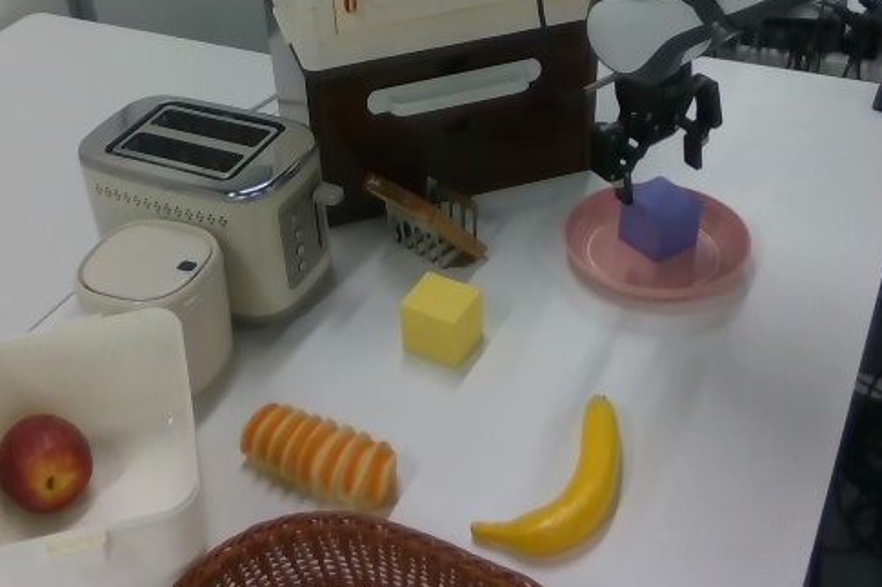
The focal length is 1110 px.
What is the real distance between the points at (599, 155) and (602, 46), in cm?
22.1
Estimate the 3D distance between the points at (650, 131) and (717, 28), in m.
0.29
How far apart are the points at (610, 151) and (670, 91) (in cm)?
8.5
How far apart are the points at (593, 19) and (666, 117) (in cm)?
24.2
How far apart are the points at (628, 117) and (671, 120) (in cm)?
5.3
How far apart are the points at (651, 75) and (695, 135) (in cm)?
26.2
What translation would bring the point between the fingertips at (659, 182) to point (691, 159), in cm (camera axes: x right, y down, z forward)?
3.6, -2.5, 0.3
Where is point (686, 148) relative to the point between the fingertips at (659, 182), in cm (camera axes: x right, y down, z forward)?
3.0, -3.7, 0.4
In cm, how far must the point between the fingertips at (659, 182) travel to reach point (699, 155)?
5.0
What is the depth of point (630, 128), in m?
1.12
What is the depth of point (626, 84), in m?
1.09
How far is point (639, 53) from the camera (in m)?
0.91
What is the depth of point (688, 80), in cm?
108.9
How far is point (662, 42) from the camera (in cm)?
89.0
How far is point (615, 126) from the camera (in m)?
1.12
